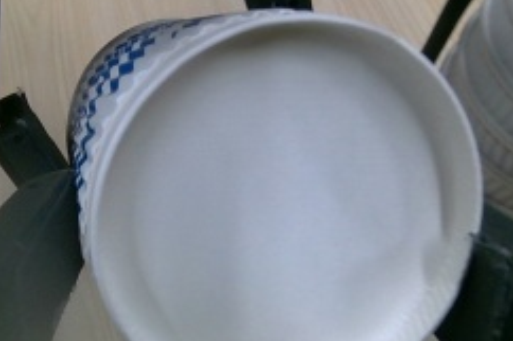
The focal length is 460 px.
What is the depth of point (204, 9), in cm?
30.5
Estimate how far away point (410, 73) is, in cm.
6.8
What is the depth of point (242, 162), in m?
0.071
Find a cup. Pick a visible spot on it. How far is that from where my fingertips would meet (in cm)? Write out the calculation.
Where the fingertips would meet: pixel (226, 197), depth ≈ 11.2 cm
Cup: pixel (274, 153), depth ≈ 7.1 cm
Forward = object depth − fingertip depth = 7.1 − 11.2 = -4.1 cm
Right of the fingertips ≈ 0.4 cm
Down from the fingertips ≈ -0.9 cm
Total distance = √(forward² + right² + down²) = √((-4.1)² + 0.4² + (-0.9)²) = 4.2 cm
